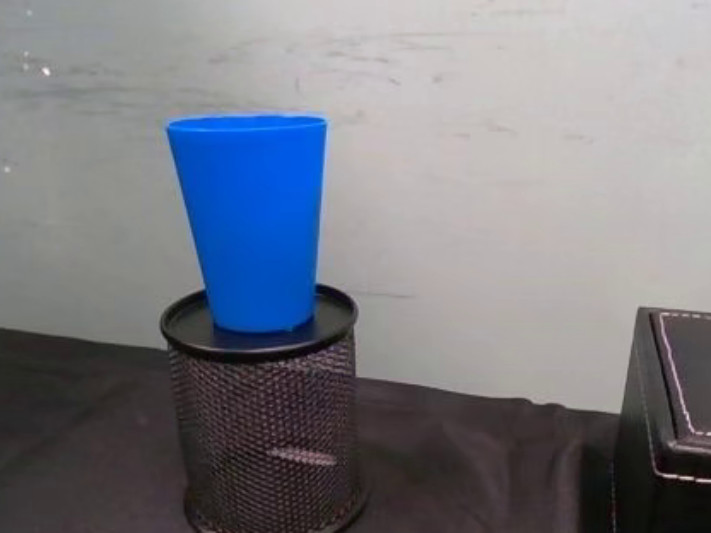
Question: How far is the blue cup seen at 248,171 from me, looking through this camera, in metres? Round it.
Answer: around 0.24 m

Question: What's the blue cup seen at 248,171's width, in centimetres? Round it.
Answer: around 5 cm

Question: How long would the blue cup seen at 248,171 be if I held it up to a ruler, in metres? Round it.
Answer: around 0.09 m

